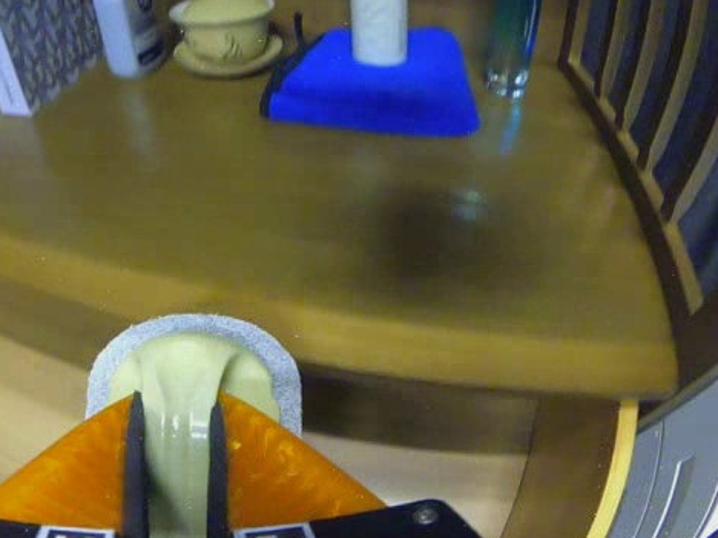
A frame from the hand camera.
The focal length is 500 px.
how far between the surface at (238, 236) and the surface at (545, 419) As the crow flies, the surface at (238, 236) to the surface at (545, 419) is 22.8 cm.
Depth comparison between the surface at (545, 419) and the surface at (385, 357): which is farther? When the surface at (545, 419) and the surface at (385, 357) are compared by camera distance, the farther is the surface at (545, 419).
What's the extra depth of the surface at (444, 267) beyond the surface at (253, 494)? Subtracting the depth of the surface at (253, 494) from that of the surface at (444, 267) gives 15.1 cm.
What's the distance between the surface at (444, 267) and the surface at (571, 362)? The vector from the surface at (444, 267) to the surface at (571, 362) has a length of 8.4 cm.
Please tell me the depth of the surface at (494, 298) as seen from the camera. The surface at (494, 298) has a depth from the camera of 23.3 cm.
